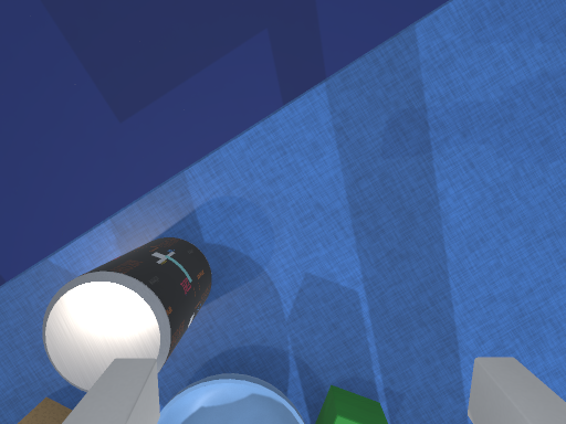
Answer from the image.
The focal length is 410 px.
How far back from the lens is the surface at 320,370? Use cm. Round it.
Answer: 33 cm.
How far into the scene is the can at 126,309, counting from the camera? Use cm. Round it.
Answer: 20 cm.
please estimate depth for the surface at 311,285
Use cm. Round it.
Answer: 32 cm.
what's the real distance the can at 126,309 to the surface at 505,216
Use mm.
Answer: 281 mm.
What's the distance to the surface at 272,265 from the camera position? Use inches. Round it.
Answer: 13 in.
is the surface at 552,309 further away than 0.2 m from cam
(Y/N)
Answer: Y.
